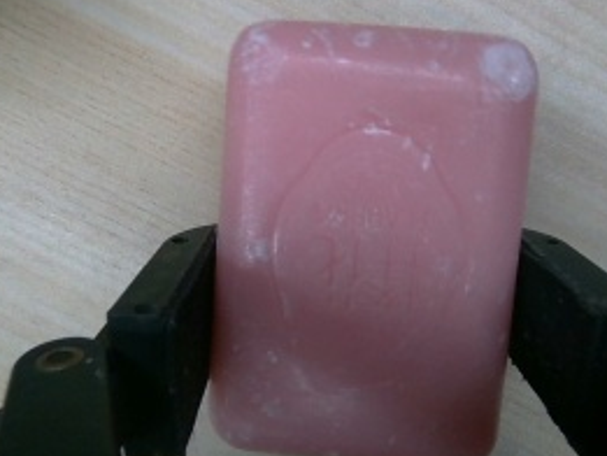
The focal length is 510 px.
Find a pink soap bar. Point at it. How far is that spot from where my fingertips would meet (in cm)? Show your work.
Where the fingertips would meet: at (353, 259), depth ≈ 11.2 cm
Pink soap bar: at (380, 119), depth ≈ 7.6 cm
Forward = object depth − fingertip depth = 7.6 − 11.2 = -3.6 cm
Right of the fingertips ≈ 0.1 cm
Down from the fingertips ≈ -2.3 cm
Distance = √(forward² + right² + down²) = √((-3.6)² + 0.1² + (-2.3)²) = 4.3 cm
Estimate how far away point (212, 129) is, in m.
0.112
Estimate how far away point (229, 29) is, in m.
0.110
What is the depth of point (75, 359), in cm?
6.6
